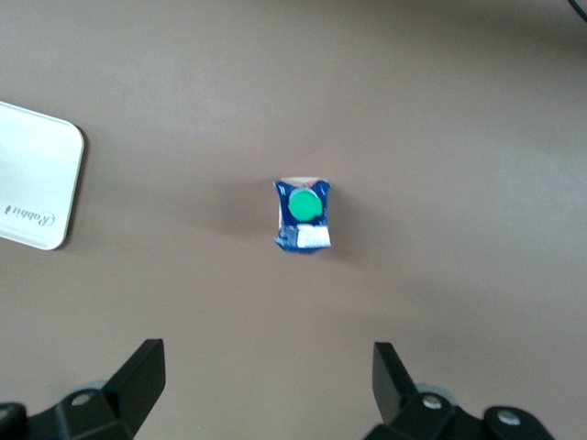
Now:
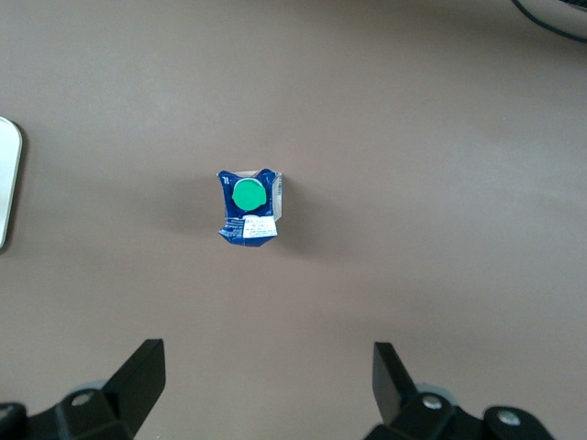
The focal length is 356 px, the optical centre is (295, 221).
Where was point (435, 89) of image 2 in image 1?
[485, 98]
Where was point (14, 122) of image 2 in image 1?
[77, 125]
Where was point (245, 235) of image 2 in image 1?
[299, 244]
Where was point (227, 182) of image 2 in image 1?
[283, 193]
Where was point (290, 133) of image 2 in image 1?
[337, 140]
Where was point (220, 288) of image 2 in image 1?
[263, 289]
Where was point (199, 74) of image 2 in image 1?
[250, 82]
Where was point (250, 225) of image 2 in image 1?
[305, 235]
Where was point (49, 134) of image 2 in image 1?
[107, 137]
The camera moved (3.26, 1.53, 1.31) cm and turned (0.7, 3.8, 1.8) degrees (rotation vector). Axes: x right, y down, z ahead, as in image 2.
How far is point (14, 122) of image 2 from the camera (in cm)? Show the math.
Same point in image 1: (77, 125)
Lens distortion: small
Corrected for the turn = (77, 125) rotated by (-0.7, -3.8, -1.8) degrees = (41, 133)
Parallax in x = 41 - 14 = 27 px
Pixels from centre = 41 - 295 = -254 px
Depth = (focal length * move right - pixels from centre * move ahead) / parallax = (356 * 3.26 - (-254) * 1.31) / 27 = (1160.56 - (-332.74)) / 27 = 1493.3 / 27 = 55.3 cm
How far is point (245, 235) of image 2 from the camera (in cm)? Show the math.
Same point in image 1: (299, 244)
Lens distortion: small
Corrected for the turn = (299, 244) rotated by (-0.7, -3.8, -1.8) degrees = (276, 249)
Parallax in x = 276 - 245 = 31 px
Pixels from centre = 276 - 295 = -19 px
Depth = (focal length * move right - pixels from centre * move ahead) / parallax = (356 * 3.26 - (-19) * 1.31) / 31 = (1160.56 - (-24.89)) / 31 = 1185.45 / 31 = 38.2 cm
